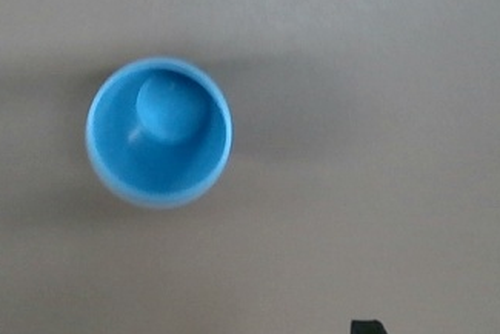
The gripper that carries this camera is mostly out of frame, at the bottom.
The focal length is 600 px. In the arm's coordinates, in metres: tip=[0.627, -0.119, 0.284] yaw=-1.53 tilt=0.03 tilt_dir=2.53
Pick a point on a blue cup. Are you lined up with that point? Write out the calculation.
Blue cup: at (157, 133)
Where the gripper would land: (200, 165)
Offset right in the picture ≈ -0.034 m
Offset up in the picture ≈ 0.009 m
Picture right, in the arm's axes = (cos(yaw), sin(yaw)) = (cos(-1.53), sin(-1.53)) = (0.041, -0.999)
Picture up, in the arm's axes = (-sin(yaw), cos(yaw)) = (0.999, 0.041)
Move = offset right · picture right + offset up · picture up = -0.034 · (0.041, -0.999) + 0.009 · (0.999, 0.041) = (0.008, 0.034) m
New position = tip + move = (0.627, -0.119) + (0.008, 0.034) = (0.635, -0.085) m
Distance to move = √(0.008² + 0.034²) = 0.035 m
Lined up (within 0.02 m)? 0.035 ≥ 0.02, so no
